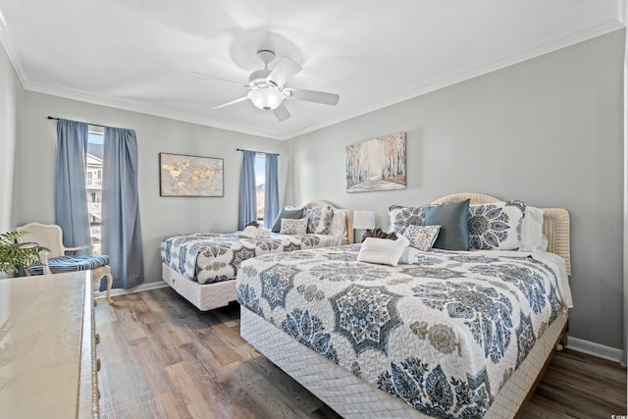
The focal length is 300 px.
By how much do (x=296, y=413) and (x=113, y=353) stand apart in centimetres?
162

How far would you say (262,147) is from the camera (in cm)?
542

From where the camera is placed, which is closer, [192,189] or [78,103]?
[78,103]

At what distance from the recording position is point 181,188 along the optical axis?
441 cm

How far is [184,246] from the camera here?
334 cm

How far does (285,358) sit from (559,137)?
2825mm

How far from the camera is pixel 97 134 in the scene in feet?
12.6

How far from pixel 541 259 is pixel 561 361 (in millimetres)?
843

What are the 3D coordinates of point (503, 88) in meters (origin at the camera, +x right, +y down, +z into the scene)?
(1.83, -1.17, 2.87)

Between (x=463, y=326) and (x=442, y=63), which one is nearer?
(x=463, y=326)

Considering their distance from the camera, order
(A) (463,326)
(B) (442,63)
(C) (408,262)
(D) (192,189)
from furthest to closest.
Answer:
1. (D) (192,189)
2. (B) (442,63)
3. (C) (408,262)
4. (A) (463,326)

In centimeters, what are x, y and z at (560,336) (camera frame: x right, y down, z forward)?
(186, 95, 224)

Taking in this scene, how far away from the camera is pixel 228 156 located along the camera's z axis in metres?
4.93

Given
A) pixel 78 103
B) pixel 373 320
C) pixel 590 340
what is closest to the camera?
pixel 373 320

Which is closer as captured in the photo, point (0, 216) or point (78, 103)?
point (0, 216)

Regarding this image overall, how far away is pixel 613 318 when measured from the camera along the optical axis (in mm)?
2291

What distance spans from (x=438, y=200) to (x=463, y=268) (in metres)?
1.57

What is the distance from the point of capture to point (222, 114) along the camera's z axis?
4426 mm

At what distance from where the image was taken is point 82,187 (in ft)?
11.8

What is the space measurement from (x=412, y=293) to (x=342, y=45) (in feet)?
7.15

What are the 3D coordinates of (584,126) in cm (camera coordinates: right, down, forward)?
(219, -68, 241)

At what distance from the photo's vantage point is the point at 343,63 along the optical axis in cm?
288

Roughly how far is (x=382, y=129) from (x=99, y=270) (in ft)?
12.5
